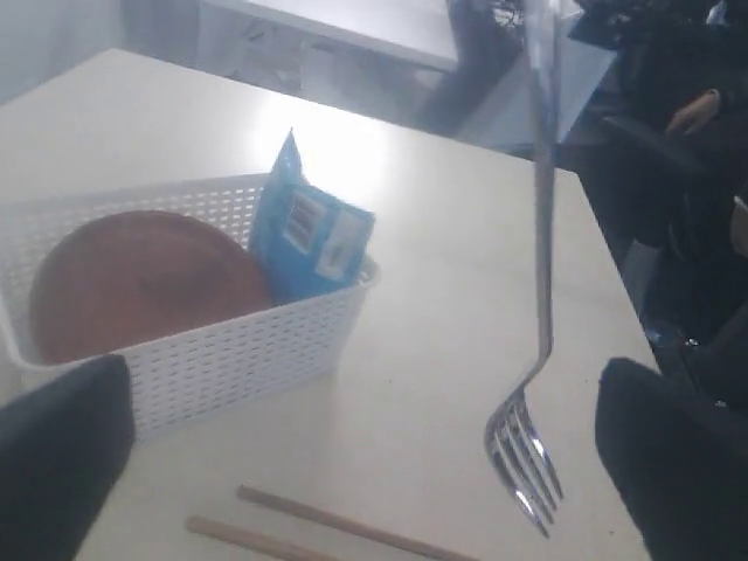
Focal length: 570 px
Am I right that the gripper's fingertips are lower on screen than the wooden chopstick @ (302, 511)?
No.
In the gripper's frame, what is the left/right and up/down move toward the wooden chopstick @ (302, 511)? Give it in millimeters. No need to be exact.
Shift it 43 mm left and 187 mm down.
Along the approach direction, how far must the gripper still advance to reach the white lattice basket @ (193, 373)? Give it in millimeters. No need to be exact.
It's 188 mm.
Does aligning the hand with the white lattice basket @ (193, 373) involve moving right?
no
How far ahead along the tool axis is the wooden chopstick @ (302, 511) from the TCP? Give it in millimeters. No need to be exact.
Around 164 mm to go.
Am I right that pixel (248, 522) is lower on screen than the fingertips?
Yes.
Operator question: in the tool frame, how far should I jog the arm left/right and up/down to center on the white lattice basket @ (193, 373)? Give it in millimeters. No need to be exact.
Move 105 mm left and 110 mm down.
